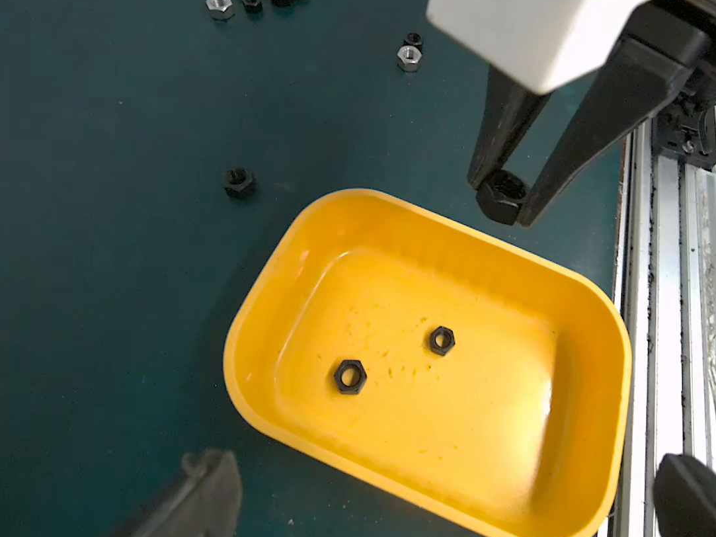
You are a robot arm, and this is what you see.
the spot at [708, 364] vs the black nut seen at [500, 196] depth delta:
14.6 centimetres
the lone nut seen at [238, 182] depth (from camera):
40.0 centimetres
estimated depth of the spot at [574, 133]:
14.2 centimetres
